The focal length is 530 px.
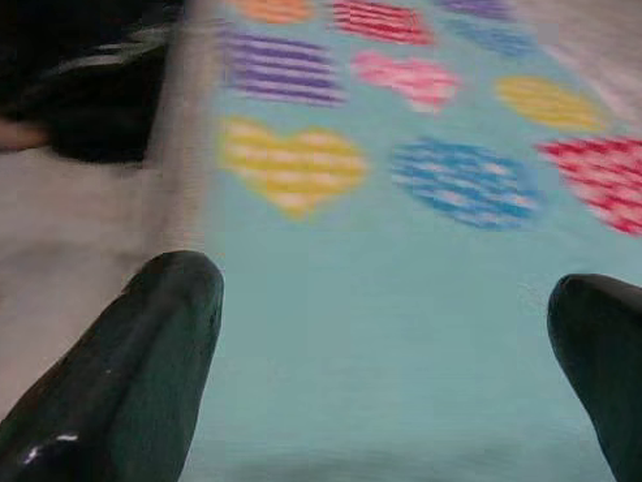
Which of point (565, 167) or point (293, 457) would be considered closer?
point (293, 457)

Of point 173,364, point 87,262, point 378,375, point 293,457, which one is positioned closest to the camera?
point 173,364

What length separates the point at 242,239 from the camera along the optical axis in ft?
1.145

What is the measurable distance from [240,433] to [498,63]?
604 millimetres

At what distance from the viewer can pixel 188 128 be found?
449 millimetres

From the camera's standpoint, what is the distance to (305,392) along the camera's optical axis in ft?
0.893

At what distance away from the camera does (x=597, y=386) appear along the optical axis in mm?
83

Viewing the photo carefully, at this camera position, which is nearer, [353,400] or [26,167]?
[353,400]

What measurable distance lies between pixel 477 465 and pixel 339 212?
0.196 metres

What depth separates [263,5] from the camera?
648 mm

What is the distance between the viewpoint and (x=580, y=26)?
89.3cm

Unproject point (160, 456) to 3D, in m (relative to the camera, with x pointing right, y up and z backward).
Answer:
(-0.022, -0.030, -0.074)

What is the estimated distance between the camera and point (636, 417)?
7.2 cm

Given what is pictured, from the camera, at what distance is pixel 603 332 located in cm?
8.1

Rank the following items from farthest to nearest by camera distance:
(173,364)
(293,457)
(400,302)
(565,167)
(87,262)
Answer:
(87,262)
(565,167)
(400,302)
(293,457)
(173,364)

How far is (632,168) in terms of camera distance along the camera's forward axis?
535mm

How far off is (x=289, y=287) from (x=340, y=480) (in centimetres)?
11.7

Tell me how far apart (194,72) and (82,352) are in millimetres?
502

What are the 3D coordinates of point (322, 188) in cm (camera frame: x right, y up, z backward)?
(0.2, 4.0, -40.8)

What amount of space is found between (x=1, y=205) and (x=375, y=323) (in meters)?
0.799

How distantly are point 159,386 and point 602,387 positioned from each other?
0.067 m

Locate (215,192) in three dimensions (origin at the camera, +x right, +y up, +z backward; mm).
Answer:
(-74, 34, -379)

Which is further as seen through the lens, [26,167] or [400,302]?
[26,167]
